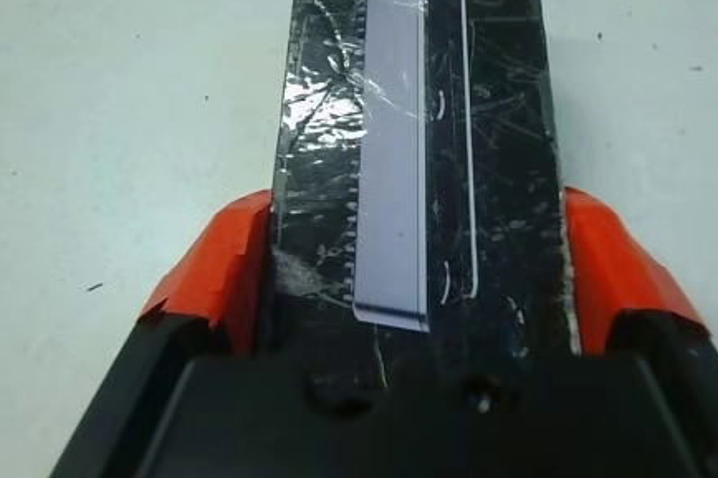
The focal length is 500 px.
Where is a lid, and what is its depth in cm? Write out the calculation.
Pixel: (416, 148)
Opposite edges: (278, 155), (553, 129)
Span in the image = sqrt((553 - 278)^2 + (155 - 129)^2) = 276 px
Actual span ≈ 6.0 cm
Distance from the camera = focal length * actual span / span in the image = 500 * 6.0 / 276 = 10.9 cm
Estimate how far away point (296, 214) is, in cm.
10.4
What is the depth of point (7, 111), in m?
0.140
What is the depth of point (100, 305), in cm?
11.0
